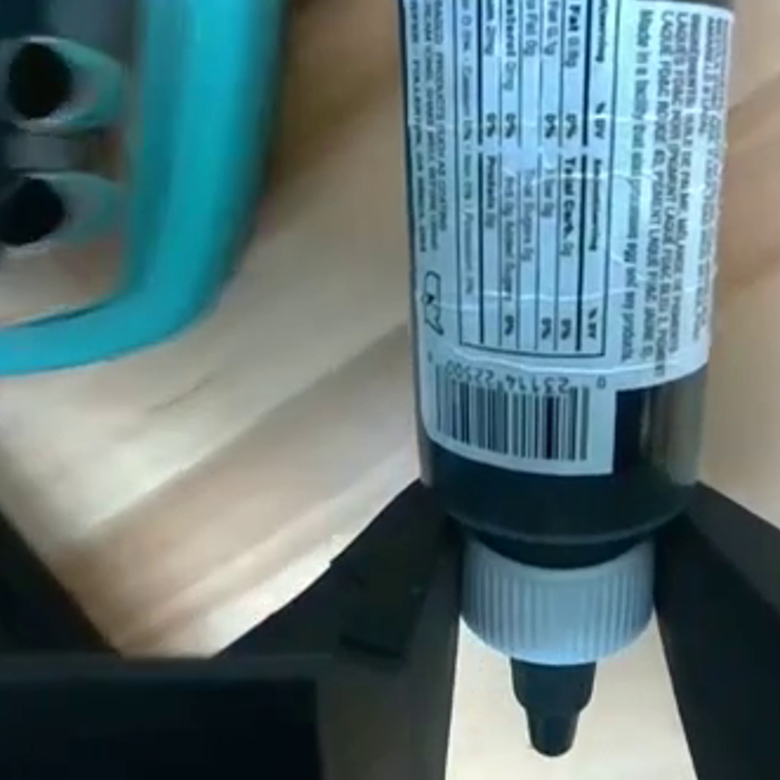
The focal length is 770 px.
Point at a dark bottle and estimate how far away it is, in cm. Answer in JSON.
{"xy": [569, 213], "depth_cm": 7.2}
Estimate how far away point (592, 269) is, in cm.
7.4
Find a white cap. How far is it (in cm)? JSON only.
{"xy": [557, 606], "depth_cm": 8.7}
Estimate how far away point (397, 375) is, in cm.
11.6
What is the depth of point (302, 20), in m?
0.10
